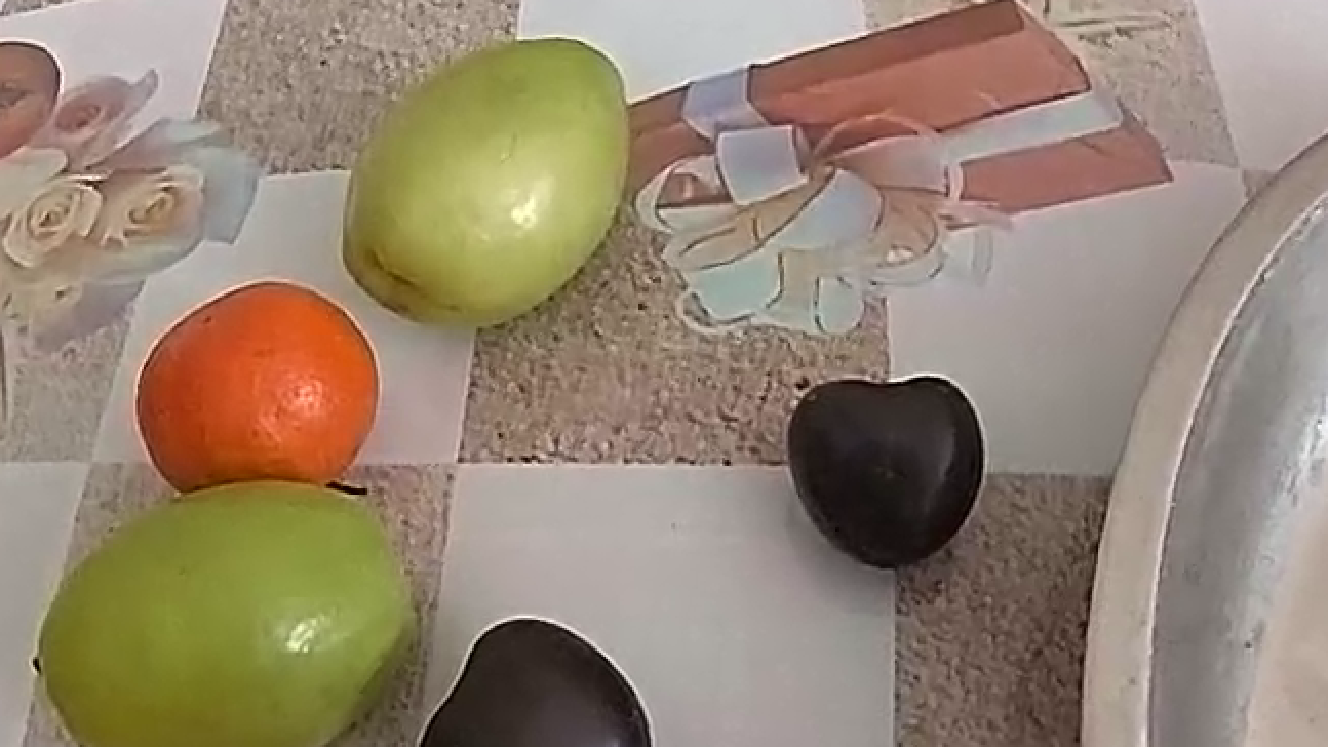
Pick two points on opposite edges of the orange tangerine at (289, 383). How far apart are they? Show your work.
Real span ≈ 3.5 cm
Edge pixels: (137, 390), (379, 379)
Apparent span = √((379 - 137)² + (390 - 379)²) = 242 px
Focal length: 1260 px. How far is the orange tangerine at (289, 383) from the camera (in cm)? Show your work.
Distance = focal length · real span / apparent span = 1260 · 3.5 / 242 = 18.2 cm
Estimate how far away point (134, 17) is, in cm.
25.2
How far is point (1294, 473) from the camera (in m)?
0.153
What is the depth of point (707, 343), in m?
0.190
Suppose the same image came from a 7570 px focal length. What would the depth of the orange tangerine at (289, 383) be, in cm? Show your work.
Distance = focal length · real span / apparent span = 7570 · 3.5 / 242 = 109.5 cm
